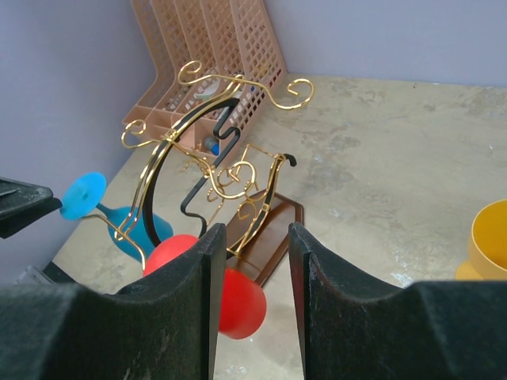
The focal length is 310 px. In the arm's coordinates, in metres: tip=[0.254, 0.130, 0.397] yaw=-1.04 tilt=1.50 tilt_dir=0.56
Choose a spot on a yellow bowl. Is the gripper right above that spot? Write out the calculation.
Yellow bowl: at (486, 263)
Going straight down, the gripper lands at: (356, 347)
Offset right in the picture ~ 0.155 m
Offset up in the picture ~ 0.047 m
Picture right, in the arm's axes = (cos(yaw), sin(yaw)) = (cos(-1.04), sin(-1.04)) = (0.506, -0.862)
Picture up, in the arm's axes = (-sin(yaw), cos(yaw)) = (0.862, 0.506)
Move = offset right * picture right + offset up * picture up = 0.155 * (0.506, -0.862) + 0.047 * (0.862, 0.506) = (0.119, -0.110) m
Target = tip + move = (0.254, 0.130) + (0.119, -0.110) = (0.373, 0.020) m
Length of the move = sqrt(0.119**2 + (-0.110)**2) = 0.162 m
Lined up (within 0.02 m)? 0.162 >= 0.02, so no
